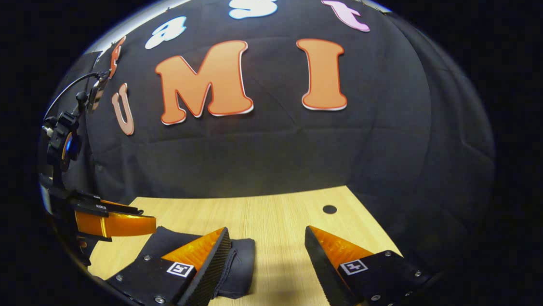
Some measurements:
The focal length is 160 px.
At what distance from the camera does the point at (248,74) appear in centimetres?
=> 42.3
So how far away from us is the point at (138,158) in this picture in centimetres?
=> 55.9
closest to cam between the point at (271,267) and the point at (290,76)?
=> point at (271,267)
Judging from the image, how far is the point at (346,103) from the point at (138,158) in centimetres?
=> 95.0
